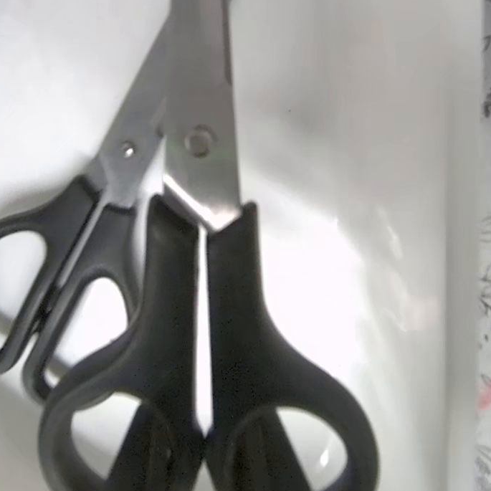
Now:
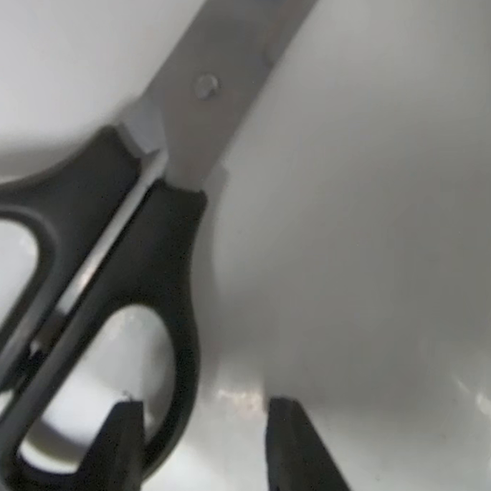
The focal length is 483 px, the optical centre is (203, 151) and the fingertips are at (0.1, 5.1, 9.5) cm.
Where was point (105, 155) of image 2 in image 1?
[78, 191]
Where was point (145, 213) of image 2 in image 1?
[102, 223]
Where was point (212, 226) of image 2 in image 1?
[137, 229]
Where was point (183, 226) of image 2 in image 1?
[125, 229]
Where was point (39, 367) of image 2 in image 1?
[48, 318]
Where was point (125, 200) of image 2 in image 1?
[91, 216]
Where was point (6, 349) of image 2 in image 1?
[30, 309]
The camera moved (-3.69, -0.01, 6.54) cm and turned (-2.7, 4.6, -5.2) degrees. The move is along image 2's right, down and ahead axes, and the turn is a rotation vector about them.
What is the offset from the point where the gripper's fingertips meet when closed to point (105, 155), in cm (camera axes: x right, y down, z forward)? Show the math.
Match in image 1: (78, 191)
Lens distortion: small
Corrected for the turn = (78, 191) rotated by (2.7, -4.6, 5.2) degrees = (34, 155)
Parallax in x = 34 - 105 = -71 px
Pixels from centre = 34 - 203 = -169 px
Depth = (focal length × move right - pixels from centre × move ahead) / parallax = (483 × (-3.69) - (-169) × 6.54) / (-71) = (-1782.27 - (-1105.26)) / (-71) = -677.01 / (-71) = 9.5 cm
Right of the camera = (x - centre x) × depth / focal length = (105 - 203) × 9.5 / 483 = -1.9 cm
Down from the camera = (y - centre y) × depth / focal length = (155 - 151) × 9.5 / 483 = 0.1 cm
Offset = (right, down, depth) - fingertips = (-1.9, 0.1, 9.5) - (0.1, 5.1, 9.5) = (-2.0, -5.0, 0.0) cm
Would the fingertips close on that exact spot? no
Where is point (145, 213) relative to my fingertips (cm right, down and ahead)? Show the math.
Match in image 1: (102, 223)
Lens distortion: small
Corrected for the turn = (102, 223) rotated by (2.7, -4.6, 5.2) degrees = (56, 190)
Parallax in x = 56 - 145 = -89 px
Pixels from centre = 56 - 203 = -147 px
Depth = (focal length × move right - pixels from centre × move ahead) / parallax = (483 × (-3.69) - (-147) × 6.54) / (-89) = (-1782.27 - (-961.38)) / (-89) = -820.89 / (-89) = 9.2 cm
Right of the camera = (x - centre x) × depth / focal length = (145 - 203) × 9.2 / 483 = -1.1 cm
Down from the camera = (y - centre y) × depth / focal length = (213 - 151) × 9.2 / 483 = 1.2 cm
Offset = (right, down, depth) - fingertips = (-1.1, 1.2, 9.2) - (0.1, 5.1, 9.5) = (-1.2, -3.9, -0.3) cm
Would the fingertips close on that exact spot? no
